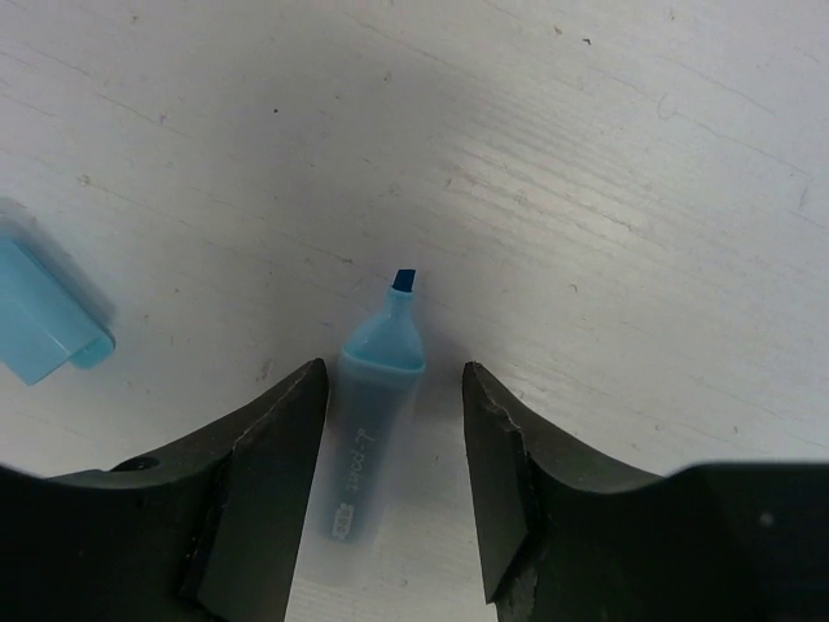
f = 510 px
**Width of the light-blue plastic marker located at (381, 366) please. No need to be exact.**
Around 2 centimeters.

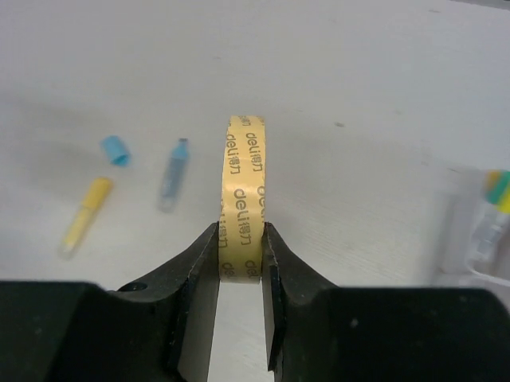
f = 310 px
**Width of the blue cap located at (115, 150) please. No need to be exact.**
Around 3 centimeters.

